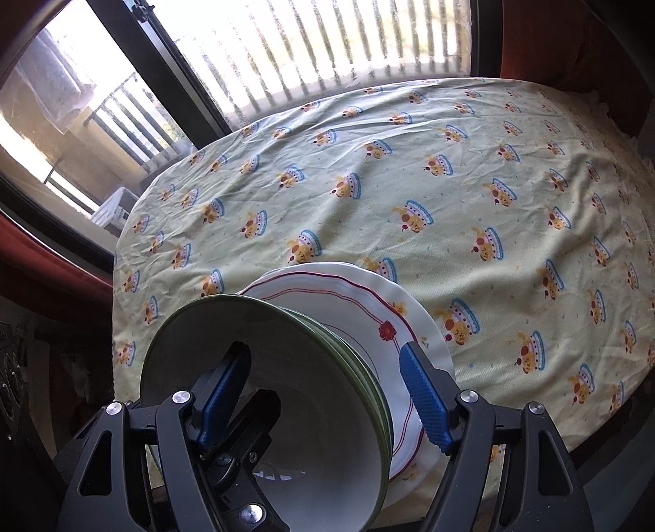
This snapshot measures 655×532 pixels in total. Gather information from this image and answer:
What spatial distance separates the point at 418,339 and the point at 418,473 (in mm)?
95

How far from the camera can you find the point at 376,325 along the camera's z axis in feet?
0.54

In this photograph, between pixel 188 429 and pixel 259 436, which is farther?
pixel 259 436

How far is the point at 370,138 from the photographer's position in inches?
11.71

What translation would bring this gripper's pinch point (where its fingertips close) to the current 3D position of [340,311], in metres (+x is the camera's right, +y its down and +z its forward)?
(0.010, -0.015, 0.049)

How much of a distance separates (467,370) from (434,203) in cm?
16.8

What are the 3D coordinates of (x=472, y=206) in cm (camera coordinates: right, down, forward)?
(15.6, -7.9, 22.8)

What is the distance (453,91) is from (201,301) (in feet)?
1.61

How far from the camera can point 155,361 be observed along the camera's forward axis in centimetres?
10.5

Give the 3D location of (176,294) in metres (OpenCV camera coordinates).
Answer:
(-0.188, 0.017, 0.279)

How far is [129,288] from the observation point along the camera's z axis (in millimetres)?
308

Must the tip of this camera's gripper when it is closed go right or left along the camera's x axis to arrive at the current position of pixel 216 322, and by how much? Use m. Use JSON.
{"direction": "left", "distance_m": 0.052}

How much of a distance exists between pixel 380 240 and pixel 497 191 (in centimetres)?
15.6

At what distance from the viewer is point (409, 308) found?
0.17 m

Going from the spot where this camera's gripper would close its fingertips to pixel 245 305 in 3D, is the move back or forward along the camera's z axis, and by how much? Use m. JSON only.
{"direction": "back", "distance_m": 0.034}

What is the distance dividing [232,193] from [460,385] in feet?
1.14

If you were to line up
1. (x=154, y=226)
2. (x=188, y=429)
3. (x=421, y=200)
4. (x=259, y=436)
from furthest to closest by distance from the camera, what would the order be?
1. (x=154, y=226)
2. (x=421, y=200)
3. (x=259, y=436)
4. (x=188, y=429)

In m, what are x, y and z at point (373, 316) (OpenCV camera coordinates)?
(0.032, 0.024, 0.166)

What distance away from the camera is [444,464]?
0.490 ft

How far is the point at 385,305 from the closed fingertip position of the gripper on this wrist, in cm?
5.5

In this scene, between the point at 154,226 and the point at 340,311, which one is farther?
the point at 154,226

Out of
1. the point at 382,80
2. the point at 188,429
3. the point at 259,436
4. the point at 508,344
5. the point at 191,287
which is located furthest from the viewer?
the point at 382,80

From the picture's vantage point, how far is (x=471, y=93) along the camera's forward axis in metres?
0.30

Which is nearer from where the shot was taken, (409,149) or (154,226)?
(409,149)

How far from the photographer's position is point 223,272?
27.0cm

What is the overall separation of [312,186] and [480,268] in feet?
0.68

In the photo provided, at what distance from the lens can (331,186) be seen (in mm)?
276
